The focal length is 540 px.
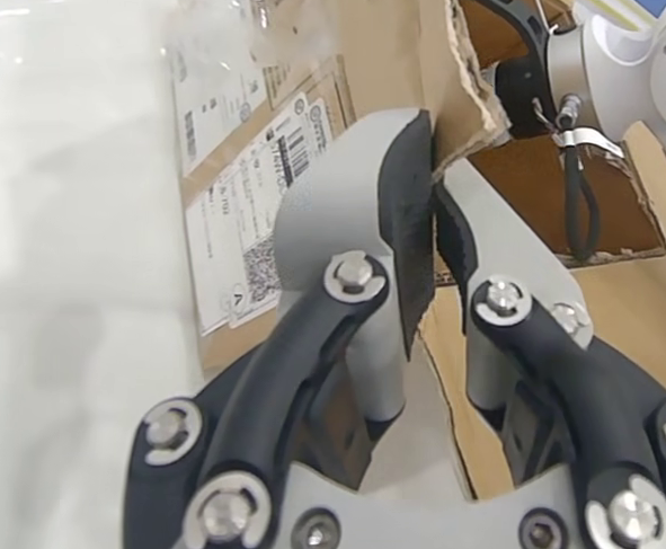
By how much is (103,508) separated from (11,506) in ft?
0.118

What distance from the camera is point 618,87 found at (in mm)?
270

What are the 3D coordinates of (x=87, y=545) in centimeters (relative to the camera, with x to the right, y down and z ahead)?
(-10.4, 11.4, 27.3)

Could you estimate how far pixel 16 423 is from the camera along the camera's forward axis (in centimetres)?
26.9

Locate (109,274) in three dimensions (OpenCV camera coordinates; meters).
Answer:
(-0.115, -0.001, 0.309)

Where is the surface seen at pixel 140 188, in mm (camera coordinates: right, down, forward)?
(-111, -50, 330)

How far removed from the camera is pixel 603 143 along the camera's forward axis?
294mm

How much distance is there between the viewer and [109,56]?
341mm

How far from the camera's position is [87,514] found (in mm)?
276

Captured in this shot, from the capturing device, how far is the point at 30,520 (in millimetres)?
264

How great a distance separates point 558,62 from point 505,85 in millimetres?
39

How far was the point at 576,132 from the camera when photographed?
298mm

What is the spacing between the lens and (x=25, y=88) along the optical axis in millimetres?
307

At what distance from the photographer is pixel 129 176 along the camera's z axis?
32.8 cm
